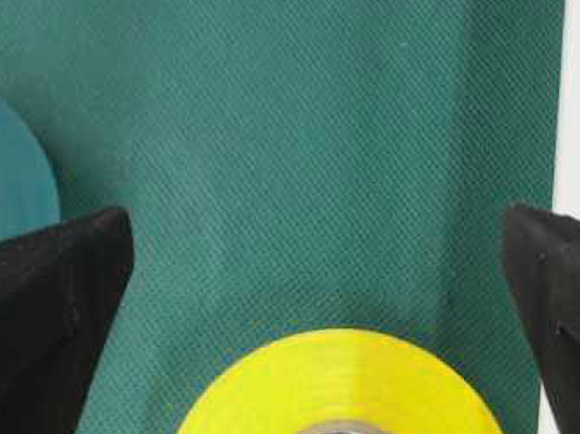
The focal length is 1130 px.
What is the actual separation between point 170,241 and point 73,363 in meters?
0.117

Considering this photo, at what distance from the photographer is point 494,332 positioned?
253 mm

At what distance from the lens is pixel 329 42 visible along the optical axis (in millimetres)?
265

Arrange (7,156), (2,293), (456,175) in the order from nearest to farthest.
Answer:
1. (2,293)
2. (7,156)
3. (456,175)

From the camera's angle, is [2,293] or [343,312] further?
[343,312]

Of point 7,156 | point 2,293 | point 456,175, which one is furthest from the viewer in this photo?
point 456,175

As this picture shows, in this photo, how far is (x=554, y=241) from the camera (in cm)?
13.1

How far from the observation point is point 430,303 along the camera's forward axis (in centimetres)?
25.3

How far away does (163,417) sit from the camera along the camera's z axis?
0.244 m

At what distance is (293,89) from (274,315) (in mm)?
53

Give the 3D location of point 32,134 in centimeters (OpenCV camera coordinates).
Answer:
(-5.4, -1.7, 23.8)

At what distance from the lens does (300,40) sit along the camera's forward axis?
0.867 ft

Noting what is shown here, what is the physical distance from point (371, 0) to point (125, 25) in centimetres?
5.8

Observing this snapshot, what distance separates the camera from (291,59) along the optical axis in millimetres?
263

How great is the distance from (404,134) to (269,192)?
0.035 metres

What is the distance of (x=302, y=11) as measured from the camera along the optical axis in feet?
0.872

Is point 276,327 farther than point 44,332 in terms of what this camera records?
Yes

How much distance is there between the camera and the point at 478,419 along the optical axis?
23.0cm

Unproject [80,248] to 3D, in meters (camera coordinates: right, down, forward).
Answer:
(-0.025, 0.004, 0.134)

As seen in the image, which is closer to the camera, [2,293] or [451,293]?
[2,293]

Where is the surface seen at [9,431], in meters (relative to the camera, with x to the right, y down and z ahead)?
(-0.031, 0.024, 0.127)

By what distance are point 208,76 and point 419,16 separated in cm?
5.3
